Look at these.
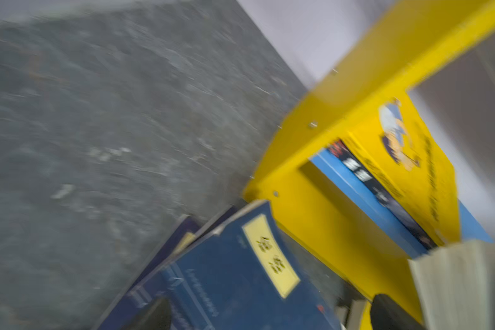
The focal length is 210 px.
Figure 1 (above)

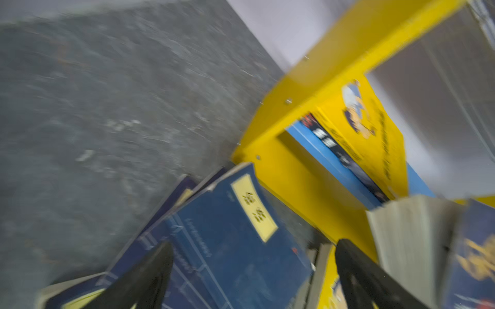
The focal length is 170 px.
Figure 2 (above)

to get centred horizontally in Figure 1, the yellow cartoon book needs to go left.
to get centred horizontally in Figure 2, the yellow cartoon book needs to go left.
